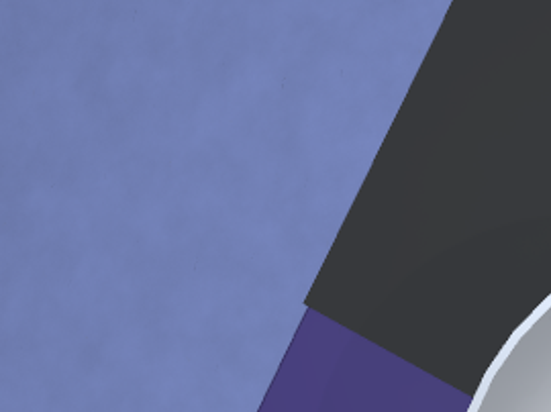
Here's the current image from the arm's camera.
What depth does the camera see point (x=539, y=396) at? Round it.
Around 0.4 m
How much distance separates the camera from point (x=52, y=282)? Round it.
Around 1.7 m
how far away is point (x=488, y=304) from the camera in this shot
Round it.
Around 0.4 m
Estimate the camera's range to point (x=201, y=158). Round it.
Around 1.6 m
